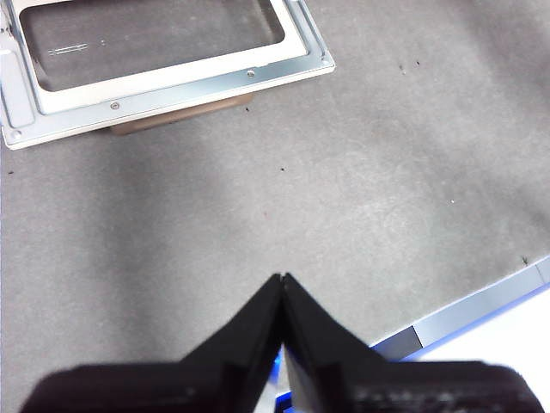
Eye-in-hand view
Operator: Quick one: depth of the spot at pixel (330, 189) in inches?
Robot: Approx. 15.3 inches.
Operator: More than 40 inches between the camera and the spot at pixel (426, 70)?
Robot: No.
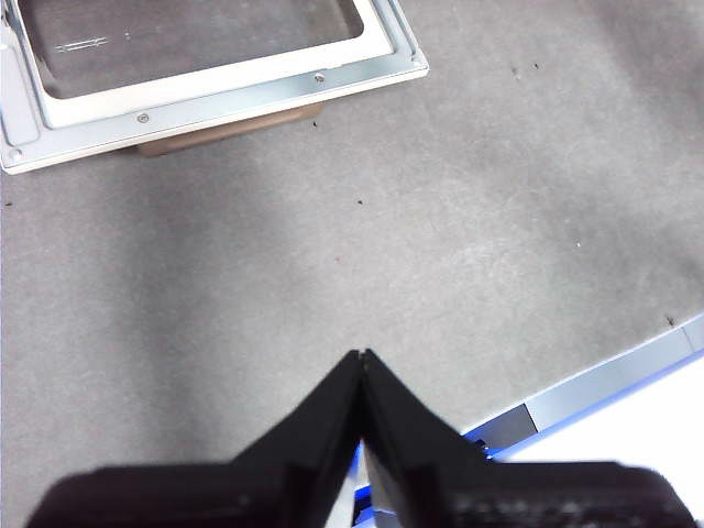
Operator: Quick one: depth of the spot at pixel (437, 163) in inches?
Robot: Approx. 15.9 inches.
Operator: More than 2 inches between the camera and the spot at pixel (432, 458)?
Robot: Yes.
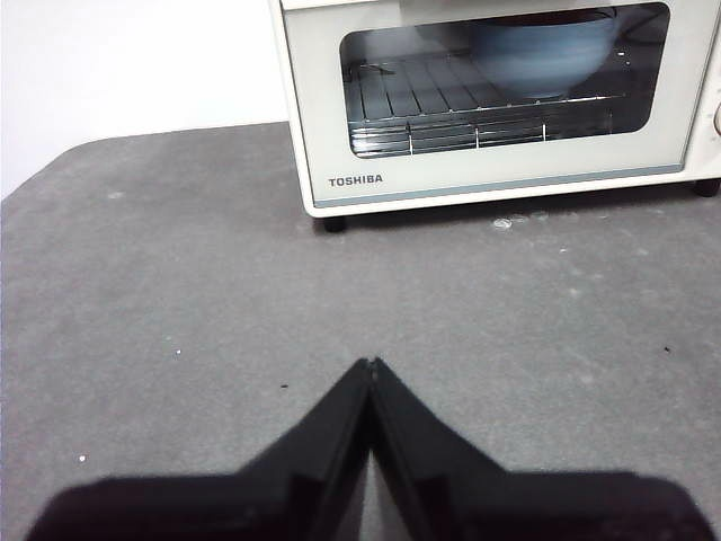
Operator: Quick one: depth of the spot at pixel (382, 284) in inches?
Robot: Approx. 14.3 inches.
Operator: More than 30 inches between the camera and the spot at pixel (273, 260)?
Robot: No.
